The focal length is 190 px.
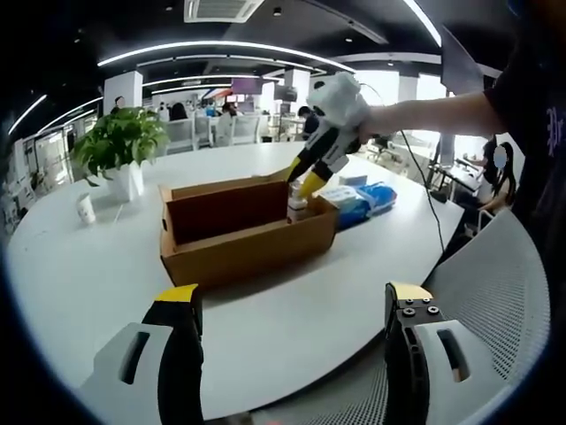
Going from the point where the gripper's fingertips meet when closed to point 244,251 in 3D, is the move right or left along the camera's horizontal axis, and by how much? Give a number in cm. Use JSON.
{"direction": "left", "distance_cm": 6.1}

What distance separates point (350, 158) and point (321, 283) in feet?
2.96

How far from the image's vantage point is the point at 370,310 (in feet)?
0.78

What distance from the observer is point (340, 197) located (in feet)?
1.36

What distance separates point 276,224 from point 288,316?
0.729 feet

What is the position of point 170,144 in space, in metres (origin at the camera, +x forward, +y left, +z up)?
(2.023, 1.596, 0.797)

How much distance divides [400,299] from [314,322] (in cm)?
18.2

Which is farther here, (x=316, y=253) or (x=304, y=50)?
(x=304, y=50)

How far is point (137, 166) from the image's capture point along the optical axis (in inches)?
17.77

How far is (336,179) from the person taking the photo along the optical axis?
712 millimetres

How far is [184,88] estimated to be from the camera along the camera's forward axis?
4.85m

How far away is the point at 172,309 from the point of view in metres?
0.07

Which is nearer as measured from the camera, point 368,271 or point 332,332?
point 332,332

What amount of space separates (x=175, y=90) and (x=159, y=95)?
0.61 meters

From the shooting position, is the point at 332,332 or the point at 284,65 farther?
the point at 284,65

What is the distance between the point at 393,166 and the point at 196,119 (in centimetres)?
394.4

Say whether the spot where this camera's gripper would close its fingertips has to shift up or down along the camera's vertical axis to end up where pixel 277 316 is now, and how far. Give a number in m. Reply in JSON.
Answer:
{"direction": "down", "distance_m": 0.105}

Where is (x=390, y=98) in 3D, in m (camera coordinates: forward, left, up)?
(4.211, -2.876, 3.058)

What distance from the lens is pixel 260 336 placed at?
19.8cm

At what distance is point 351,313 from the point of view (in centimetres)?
23.4

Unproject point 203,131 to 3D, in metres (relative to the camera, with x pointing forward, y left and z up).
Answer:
(2.697, 1.435, 1.214)

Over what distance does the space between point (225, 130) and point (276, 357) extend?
2629 mm

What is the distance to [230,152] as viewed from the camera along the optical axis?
970 mm

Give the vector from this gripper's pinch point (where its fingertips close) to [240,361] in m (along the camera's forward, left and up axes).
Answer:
(0.038, 0.058, -0.139)

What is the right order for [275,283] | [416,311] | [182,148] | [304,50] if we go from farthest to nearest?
[304,50] > [182,148] > [275,283] > [416,311]

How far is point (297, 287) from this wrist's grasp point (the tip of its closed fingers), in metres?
0.17

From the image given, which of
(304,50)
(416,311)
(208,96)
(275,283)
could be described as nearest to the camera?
(416,311)
